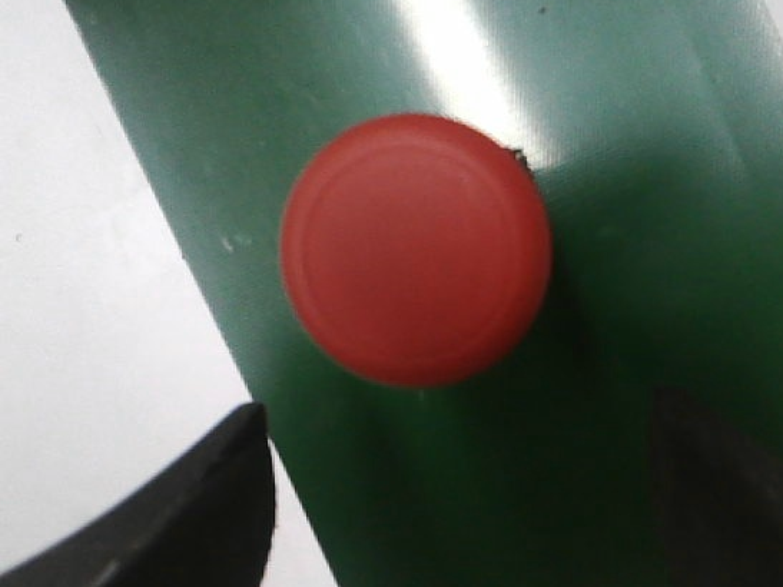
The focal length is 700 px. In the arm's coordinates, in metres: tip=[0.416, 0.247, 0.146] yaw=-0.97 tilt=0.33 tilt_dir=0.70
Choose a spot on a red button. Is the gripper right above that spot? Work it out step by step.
Red button: at (415, 242)
Spot straight below the gripper: (477, 382)
Error right in the image ≈ -0.006 m
Error up in the image ≈ 0.035 m
Image right, in the arm's axes = (cos(yaw), sin(yaw)) = (cos(-0.97), sin(-0.97)) = (0.565, -0.825)
Image up, in the arm's axes = (-sin(yaw), cos(yaw)) = (0.825, 0.565)
Move = error right × image right + error up × image up = -0.006 × (0.565, -0.825) + 0.035 × (0.825, 0.565) = (0.025, 0.025) m
Target = tip + move = (0.416, 0.247) + (0.025, 0.025) = (0.441, 0.272) m
Distance to move = √(0.025² + 0.025²) = 0.035 m
Lined up (within 0.02 m)? 0.035 ≥ 0.02, so no
